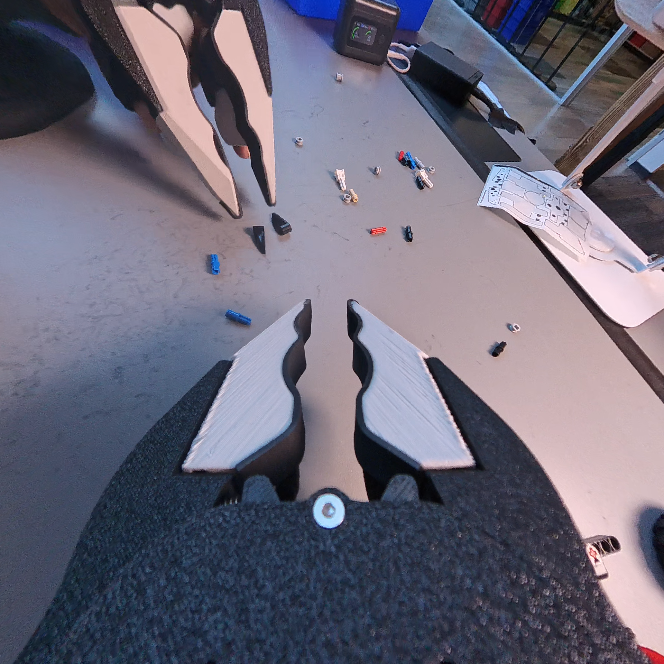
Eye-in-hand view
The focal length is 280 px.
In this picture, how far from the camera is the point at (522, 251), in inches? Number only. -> 11.6
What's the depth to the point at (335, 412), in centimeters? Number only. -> 16.8
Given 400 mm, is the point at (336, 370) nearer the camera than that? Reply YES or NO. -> YES
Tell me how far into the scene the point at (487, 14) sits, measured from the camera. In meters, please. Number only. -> 3.408
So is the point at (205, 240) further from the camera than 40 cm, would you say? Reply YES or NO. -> NO
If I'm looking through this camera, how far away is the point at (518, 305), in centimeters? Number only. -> 25.5
